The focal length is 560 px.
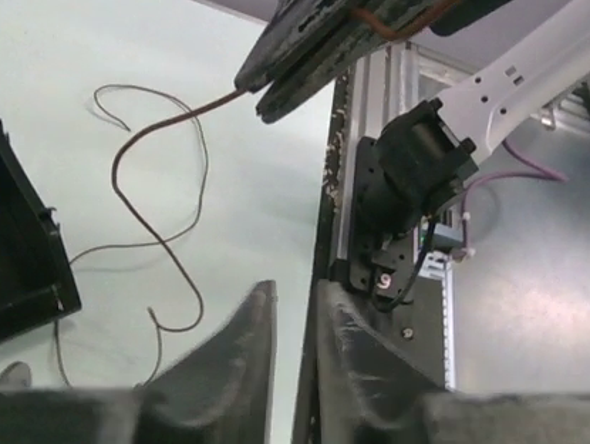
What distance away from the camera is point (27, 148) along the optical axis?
0.511m

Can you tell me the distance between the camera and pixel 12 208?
1.464 ft

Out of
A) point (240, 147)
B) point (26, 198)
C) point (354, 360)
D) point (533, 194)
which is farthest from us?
point (533, 194)

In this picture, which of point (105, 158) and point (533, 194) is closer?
point (105, 158)

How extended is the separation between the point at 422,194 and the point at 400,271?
0.345 ft

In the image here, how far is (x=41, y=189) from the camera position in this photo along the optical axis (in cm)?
49.5

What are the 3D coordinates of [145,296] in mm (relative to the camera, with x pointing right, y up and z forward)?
(-128, -64, 476)

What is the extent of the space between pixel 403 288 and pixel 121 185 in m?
0.289

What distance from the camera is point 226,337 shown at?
0.337ft

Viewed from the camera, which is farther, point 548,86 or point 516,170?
point 516,170

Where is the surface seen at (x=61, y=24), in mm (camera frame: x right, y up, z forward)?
(-253, 213, 602)

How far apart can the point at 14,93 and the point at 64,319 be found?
0.239 m

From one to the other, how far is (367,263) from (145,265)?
21.3 cm

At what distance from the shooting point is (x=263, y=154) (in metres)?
0.600

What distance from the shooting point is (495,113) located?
17.93 inches

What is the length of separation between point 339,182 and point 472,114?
0.189 metres

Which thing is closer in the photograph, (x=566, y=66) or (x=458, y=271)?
(x=566, y=66)

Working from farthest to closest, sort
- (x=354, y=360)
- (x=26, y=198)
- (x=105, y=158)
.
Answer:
(x=105, y=158), (x=26, y=198), (x=354, y=360)

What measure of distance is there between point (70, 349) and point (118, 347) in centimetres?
3.6

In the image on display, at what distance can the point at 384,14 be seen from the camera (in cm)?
11.9

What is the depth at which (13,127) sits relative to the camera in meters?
0.518

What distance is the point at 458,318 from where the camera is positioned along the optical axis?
0.566 metres

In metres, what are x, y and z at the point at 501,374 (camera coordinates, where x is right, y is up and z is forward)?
(0.205, -0.152, 0.546)
